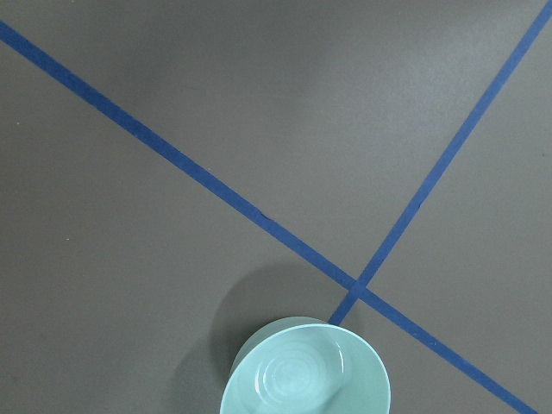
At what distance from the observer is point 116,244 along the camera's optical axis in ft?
0.903

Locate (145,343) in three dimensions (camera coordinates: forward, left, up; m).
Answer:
(0.286, 0.093, -0.096)

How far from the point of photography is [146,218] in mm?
277

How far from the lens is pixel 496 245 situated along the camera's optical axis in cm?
33.5

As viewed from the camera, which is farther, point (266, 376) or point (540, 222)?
point (540, 222)

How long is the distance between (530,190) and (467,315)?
0.118 metres

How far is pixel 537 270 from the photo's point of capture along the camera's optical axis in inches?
13.59

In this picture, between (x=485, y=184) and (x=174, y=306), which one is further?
(x=485, y=184)

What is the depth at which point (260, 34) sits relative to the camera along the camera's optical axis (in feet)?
0.919

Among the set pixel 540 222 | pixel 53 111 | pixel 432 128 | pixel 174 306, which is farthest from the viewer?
pixel 540 222

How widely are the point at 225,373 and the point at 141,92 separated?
0.211 meters

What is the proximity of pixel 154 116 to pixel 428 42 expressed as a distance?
211 mm

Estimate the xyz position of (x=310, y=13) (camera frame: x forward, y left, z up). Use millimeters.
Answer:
(286, -25, 140)

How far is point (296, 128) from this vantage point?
0.292 m

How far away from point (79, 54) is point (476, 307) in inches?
14.03

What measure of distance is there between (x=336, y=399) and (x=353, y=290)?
0.086 m

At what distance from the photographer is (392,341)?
324 mm

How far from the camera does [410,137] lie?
1.016 feet

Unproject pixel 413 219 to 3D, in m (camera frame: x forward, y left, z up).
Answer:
(0.317, -0.109, -0.009)

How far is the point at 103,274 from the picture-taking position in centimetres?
27.5

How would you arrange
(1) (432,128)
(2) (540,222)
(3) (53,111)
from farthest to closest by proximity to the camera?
(2) (540,222) > (1) (432,128) > (3) (53,111)

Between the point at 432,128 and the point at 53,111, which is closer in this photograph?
the point at 53,111

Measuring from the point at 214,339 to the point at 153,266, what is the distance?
0.231ft
